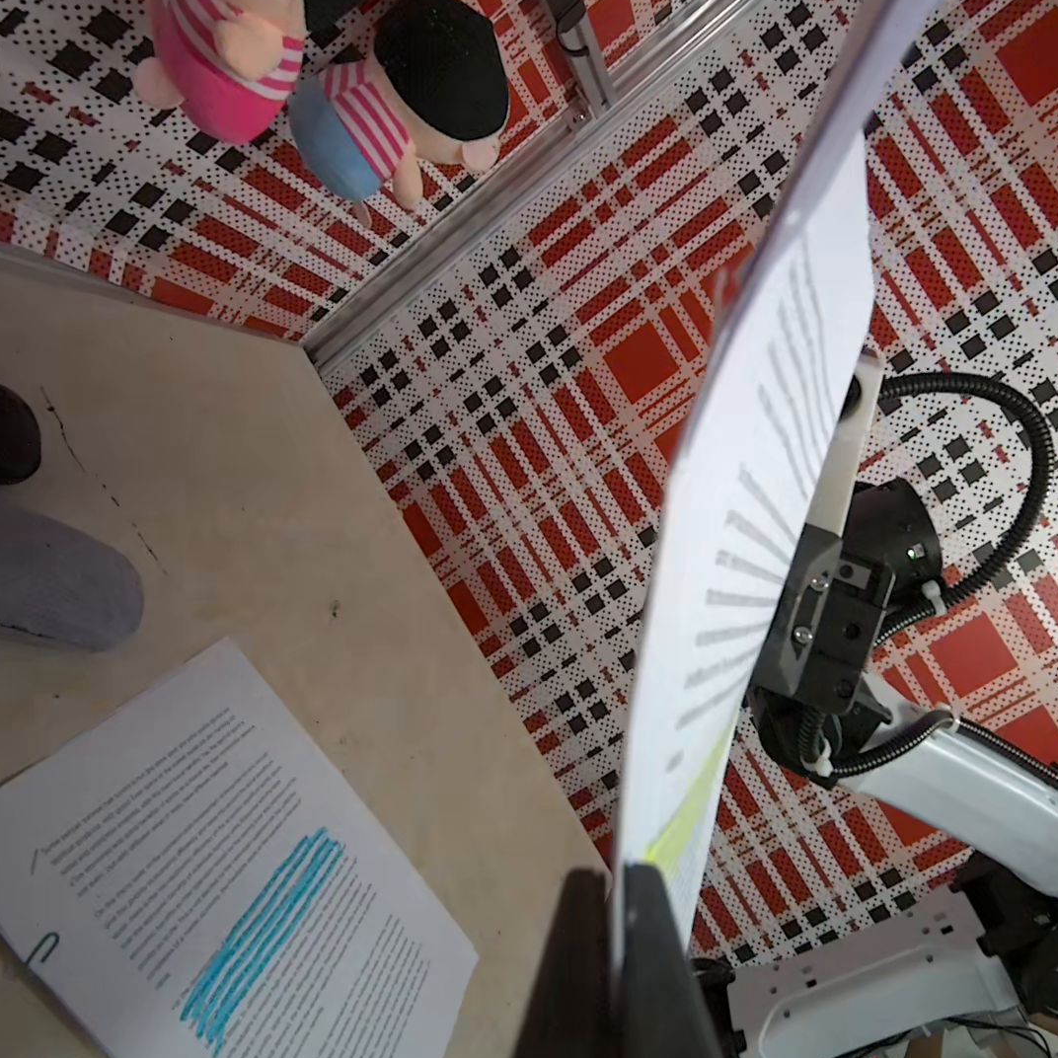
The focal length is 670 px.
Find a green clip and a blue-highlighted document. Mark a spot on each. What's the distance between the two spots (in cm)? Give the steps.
Green clip: pixel (40, 950), depth ≈ 29.8 cm
Blue-highlighted document: pixel (222, 863), depth ≈ 39.2 cm
Gap in the image plane ≈ 2.9 cm
Depth gap = 39.2 - 29.8 = 9.4 cm
Distance = √(gap in the image plane² + depth gap²) = √(2.9² + 9.4²) = 9.8 cm
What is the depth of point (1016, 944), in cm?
43.1
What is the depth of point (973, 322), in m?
0.727
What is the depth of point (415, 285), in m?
0.854
